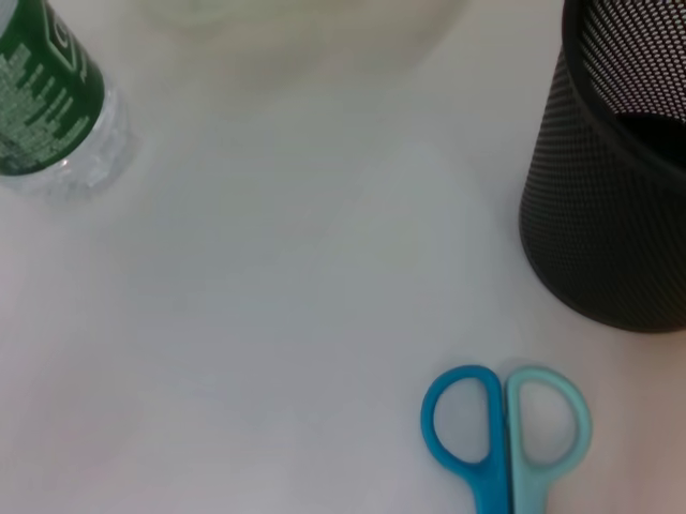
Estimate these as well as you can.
[request] Range to point x=298, y=487 (centimeters)?
[reply] 21.6
[request] How far does the holder located at x=622, y=193 lie from the point of view of this shot (centimeters)?
[reply] 14.6
[request] How far do you reckon point x=298, y=487 is from the holder located at x=622, y=193 (centimeters)?
[reply] 13.9
[request] What's the depth to point x=356, y=412 (centimeters)?
[reply] 22.2
[request] distance point x=436, y=150 and point x=284, y=146
Report lengths in centimeters.
[reply] 6.2
[request] What distance separates point x=303, y=99 from point x=387, y=302 (centimeters)?
[reply] 9.6
